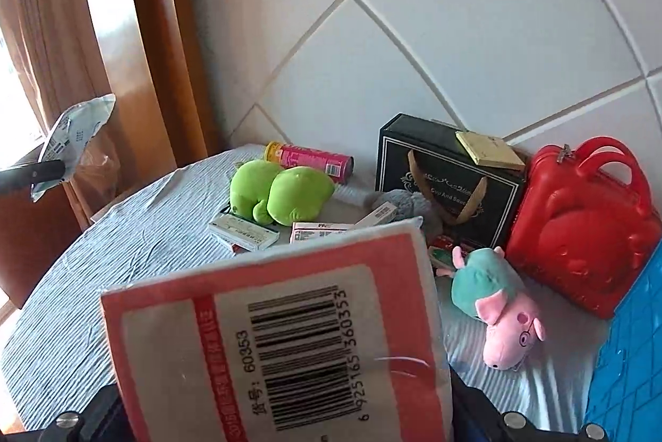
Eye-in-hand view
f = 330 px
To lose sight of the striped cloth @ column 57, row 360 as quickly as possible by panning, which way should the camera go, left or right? right
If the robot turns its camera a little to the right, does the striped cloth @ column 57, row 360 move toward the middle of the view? no
